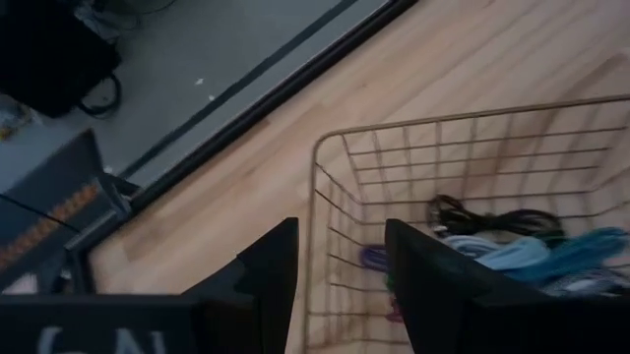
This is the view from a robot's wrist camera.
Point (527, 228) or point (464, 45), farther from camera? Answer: point (464, 45)
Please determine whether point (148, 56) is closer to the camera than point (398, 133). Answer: no
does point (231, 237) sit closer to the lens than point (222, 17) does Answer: yes
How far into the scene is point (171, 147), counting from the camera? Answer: 172.4 cm
